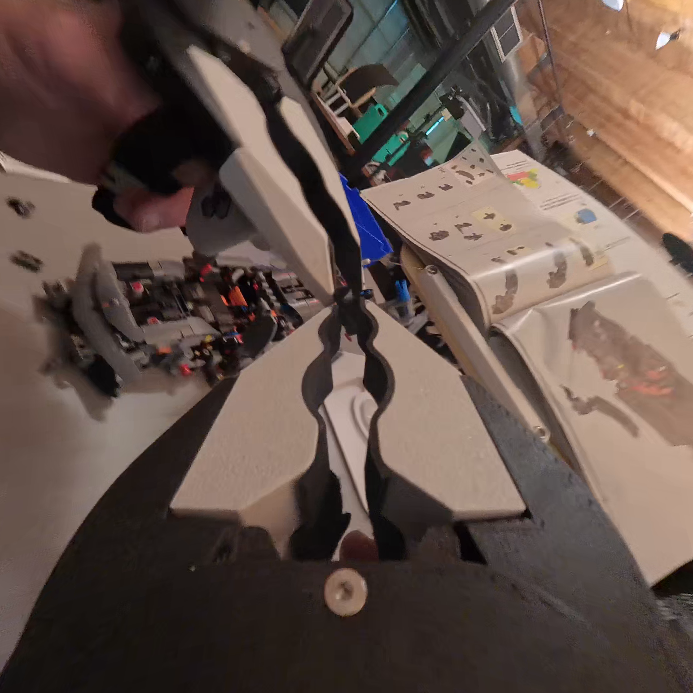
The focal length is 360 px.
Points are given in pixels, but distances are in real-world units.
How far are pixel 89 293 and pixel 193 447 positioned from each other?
0.746 ft

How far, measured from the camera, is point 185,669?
43 mm

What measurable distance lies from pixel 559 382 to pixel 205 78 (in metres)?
0.335

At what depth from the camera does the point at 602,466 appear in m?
0.302

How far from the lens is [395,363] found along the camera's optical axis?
0.100 m

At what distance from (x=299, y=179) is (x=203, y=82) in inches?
2.30

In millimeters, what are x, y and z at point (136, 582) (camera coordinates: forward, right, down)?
(54, -31, 35)

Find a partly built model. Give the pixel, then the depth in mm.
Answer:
(179, 317), 278 mm

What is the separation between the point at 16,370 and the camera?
0.701 ft

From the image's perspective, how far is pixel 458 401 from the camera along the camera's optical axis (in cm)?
8.7

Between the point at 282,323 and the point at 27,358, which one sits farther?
the point at 282,323

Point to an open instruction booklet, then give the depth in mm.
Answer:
(571, 284), 387 mm

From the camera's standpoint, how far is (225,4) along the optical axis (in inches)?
6.07

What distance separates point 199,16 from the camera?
0.134m

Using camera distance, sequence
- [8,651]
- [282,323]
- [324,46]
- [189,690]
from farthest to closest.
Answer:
1. [324,46]
2. [282,323]
3. [8,651]
4. [189,690]

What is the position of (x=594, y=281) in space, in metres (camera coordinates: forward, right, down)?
(0.399, 0.277, -0.074)

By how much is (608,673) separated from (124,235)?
16.09 inches

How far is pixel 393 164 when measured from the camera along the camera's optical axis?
2784 mm

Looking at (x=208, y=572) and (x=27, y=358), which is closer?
(x=208, y=572)
